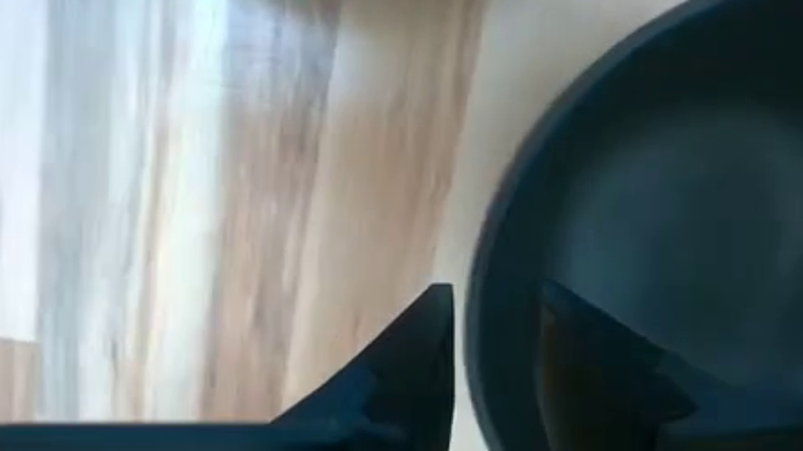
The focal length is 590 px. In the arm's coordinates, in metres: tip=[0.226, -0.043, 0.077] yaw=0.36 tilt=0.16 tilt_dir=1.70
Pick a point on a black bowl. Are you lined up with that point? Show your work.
Black bowl: pixel (756, 183)
Spot straight below the gripper: (455, 211)
Error right in the image ~ 0.088 m
Error up in the image ~ 0.013 m
Image right, in the arm's axes = (cos(yaw), sin(yaw)) = (cos(0.36), sin(0.36)) = (0.936, 0.352)
Image up, in the arm's axes = (-sin(yaw), cos(yaw)) = (-0.352, 0.936)
Move = error right * image right + error up * image up = 0.088 * (0.936, 0.352) + 0.013 * (-0.352, 0.936) = (0.078, 0.043) m
Target = tip + move = (0.226, -0.043) + (0.078, 0.043) = (0.304, 0.000) m
Distance to move = sqrt(0.078**2 + 0.043**2) = 0.089 m
Lined up (within 0.02 m)? 0.089 >= 0.02, so no
